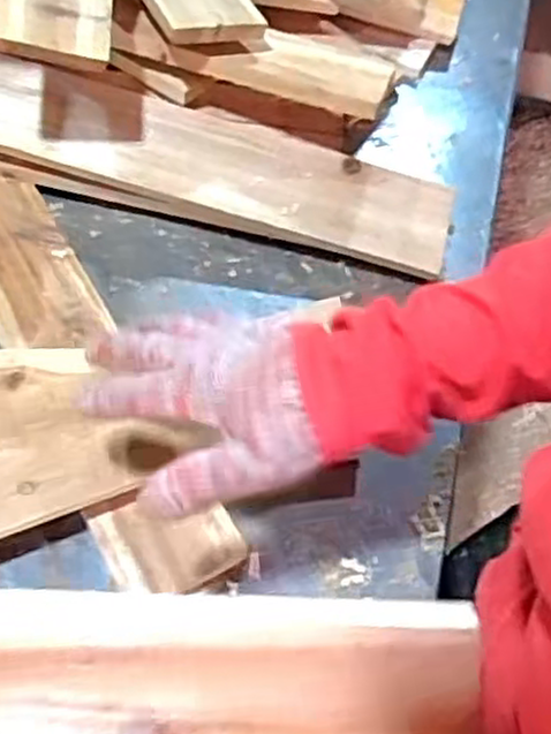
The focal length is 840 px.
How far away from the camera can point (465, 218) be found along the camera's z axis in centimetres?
70.5

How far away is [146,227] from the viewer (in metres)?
0.666

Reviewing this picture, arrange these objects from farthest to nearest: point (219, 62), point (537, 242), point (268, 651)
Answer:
point (219, 62) → point (537, 242) → point (268, 651)

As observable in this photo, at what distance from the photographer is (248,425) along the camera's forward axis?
41.1 centimetres

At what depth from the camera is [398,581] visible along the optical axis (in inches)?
22.14

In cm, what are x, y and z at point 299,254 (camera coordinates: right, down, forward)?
(1.9, -9.1, 66.9)

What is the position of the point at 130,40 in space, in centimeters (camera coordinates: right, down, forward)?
(-11.3, -25.5, 62.6)

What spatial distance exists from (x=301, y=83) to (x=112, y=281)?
8.26 inches

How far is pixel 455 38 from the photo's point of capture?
79.6 centimetres

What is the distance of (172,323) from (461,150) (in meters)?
0.404

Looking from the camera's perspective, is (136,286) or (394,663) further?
(136,286)

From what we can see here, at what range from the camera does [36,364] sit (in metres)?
0.563

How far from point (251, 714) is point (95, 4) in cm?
44.5

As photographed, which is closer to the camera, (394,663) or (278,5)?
(394,663)

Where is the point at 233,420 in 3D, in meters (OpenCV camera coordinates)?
(-0.021, 0.024, 0.415)

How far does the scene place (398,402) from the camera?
1.326 feet

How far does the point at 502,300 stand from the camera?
1.342ft

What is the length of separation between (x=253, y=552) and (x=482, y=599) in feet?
0.451

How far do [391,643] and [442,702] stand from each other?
0.036 metres

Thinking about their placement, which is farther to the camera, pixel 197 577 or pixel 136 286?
pixel 136 286

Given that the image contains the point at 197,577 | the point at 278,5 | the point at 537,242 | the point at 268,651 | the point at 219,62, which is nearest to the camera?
the point at 268,651

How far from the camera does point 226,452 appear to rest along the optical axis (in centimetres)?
41.5

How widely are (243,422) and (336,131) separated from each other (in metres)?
0.362
